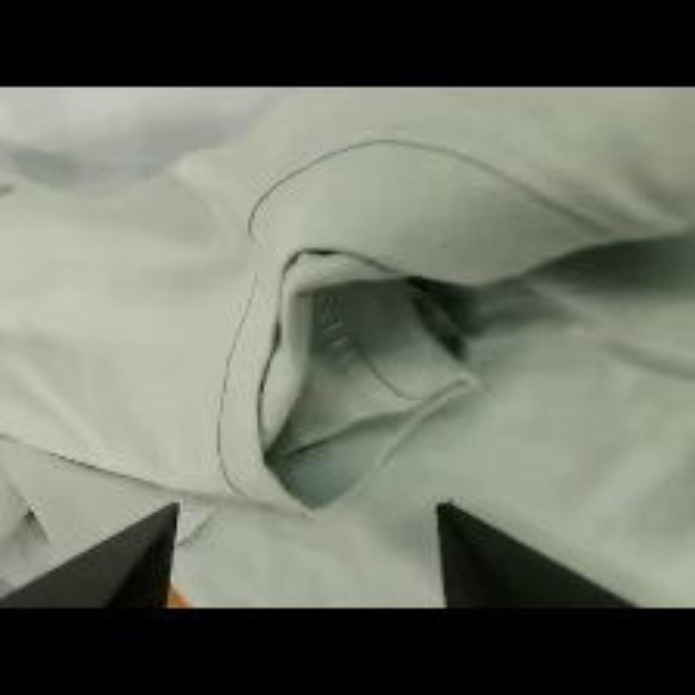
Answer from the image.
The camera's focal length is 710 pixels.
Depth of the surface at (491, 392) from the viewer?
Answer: Looks like 21.5 centimetres.
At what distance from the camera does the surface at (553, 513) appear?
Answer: 21.6 centimetres or so.
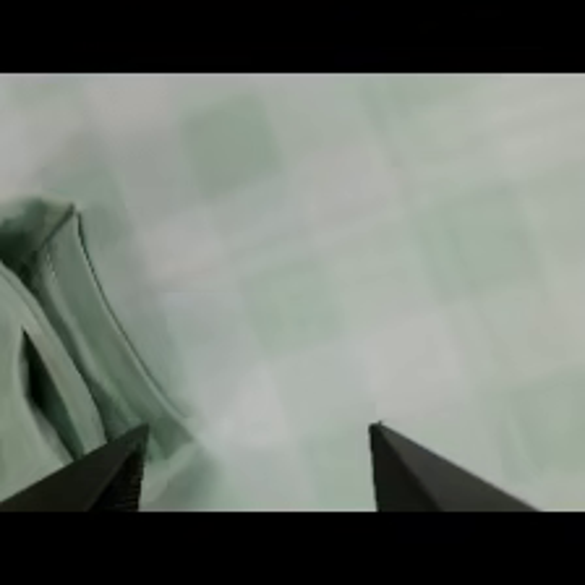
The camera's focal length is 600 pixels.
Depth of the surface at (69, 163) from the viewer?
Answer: Looks like 29.3 centimetres.
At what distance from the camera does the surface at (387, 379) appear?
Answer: 25.4 centimetres or so.
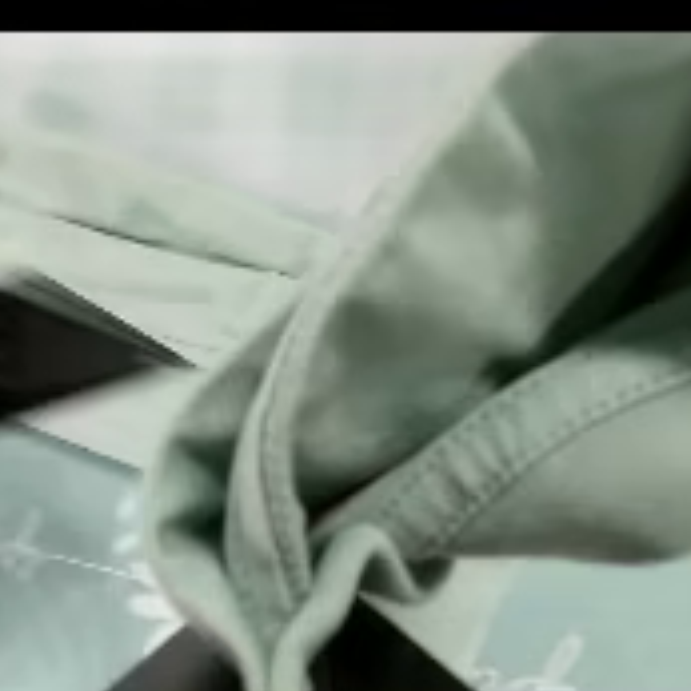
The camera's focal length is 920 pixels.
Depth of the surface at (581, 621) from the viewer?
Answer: Looks like 42.3 centimetres.
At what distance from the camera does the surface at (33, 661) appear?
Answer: 53.6 centimetres or so.
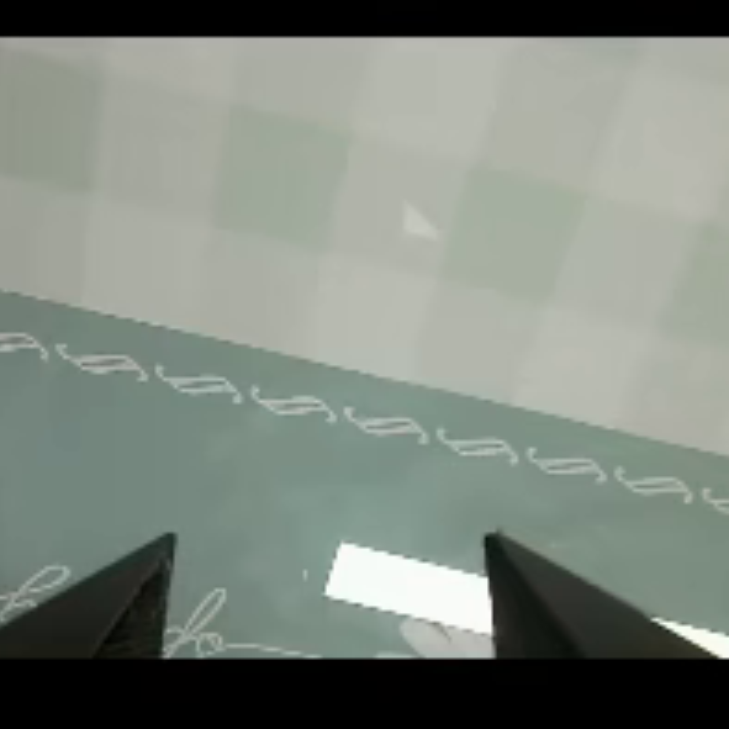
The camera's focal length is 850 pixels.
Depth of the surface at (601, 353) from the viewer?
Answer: Looks like 31.7 centimetres.
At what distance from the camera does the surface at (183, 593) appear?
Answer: 35.2 centimetres or so.
